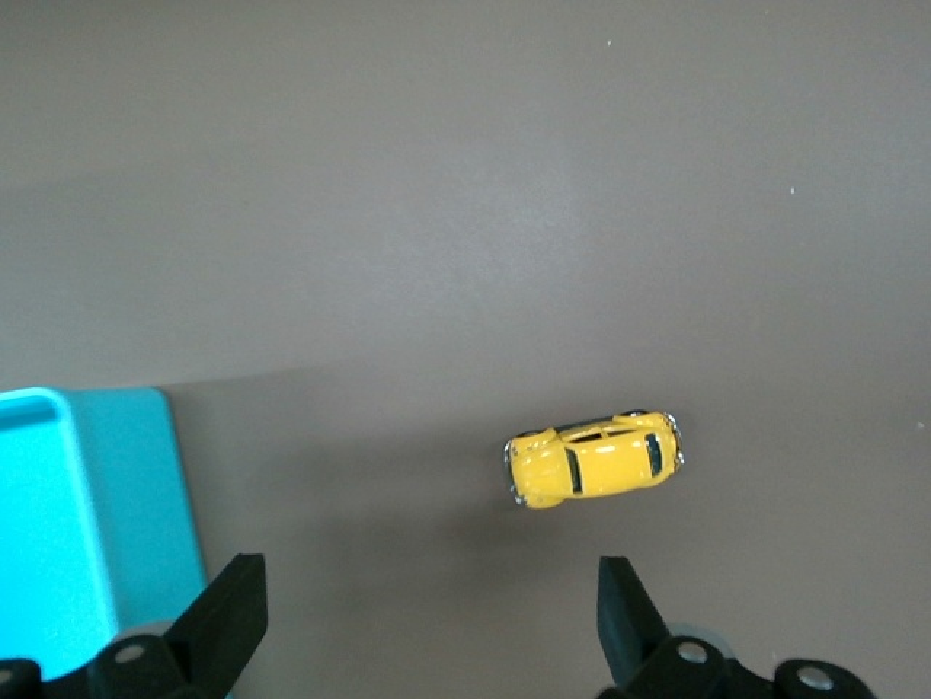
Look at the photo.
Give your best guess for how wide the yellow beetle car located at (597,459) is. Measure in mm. 44 mm
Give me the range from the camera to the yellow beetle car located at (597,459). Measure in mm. 336 mm
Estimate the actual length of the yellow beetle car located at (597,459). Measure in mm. 108 mm
